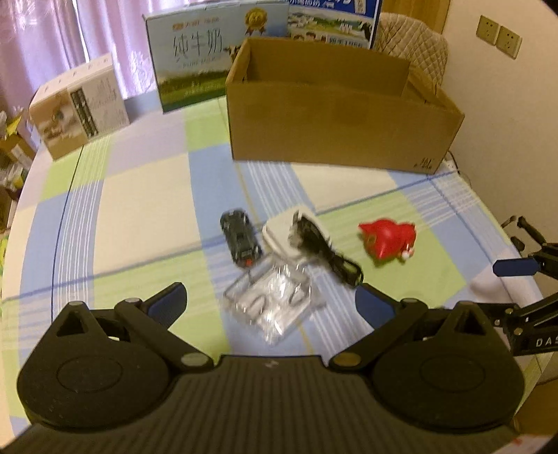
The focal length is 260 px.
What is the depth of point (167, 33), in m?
0.32
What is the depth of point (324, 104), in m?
0.28
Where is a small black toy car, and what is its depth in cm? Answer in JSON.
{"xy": [237, 229], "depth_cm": 28.1}
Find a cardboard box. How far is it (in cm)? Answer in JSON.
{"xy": [303, 101], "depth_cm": 28.3}
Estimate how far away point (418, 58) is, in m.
0.61
